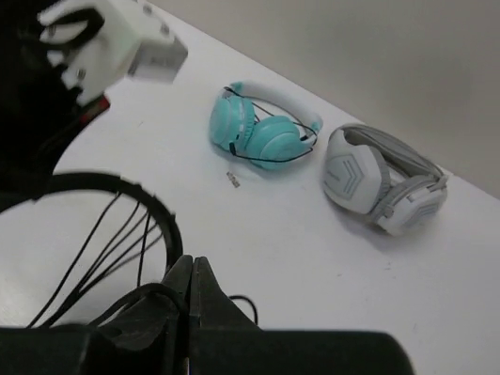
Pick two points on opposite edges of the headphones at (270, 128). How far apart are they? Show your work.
Actual size ≈ 16.6 cm
Endpoints: (215, 106), (312, 146)
Size in the image = √((312 - 215)² + (146 - 106)²) = 105 px
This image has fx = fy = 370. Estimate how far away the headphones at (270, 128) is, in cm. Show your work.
Depth = focal length × actual size / size in the image = 370 × 16.6 / 105 = 58.5 cm
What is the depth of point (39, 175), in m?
0.27
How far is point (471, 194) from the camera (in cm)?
65.8
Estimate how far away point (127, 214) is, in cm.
49.0
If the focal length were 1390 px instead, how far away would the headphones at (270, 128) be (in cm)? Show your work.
Depth = focal length × actual size / size in the image = 1390 × 16.6 / 105 = 219.8 cm
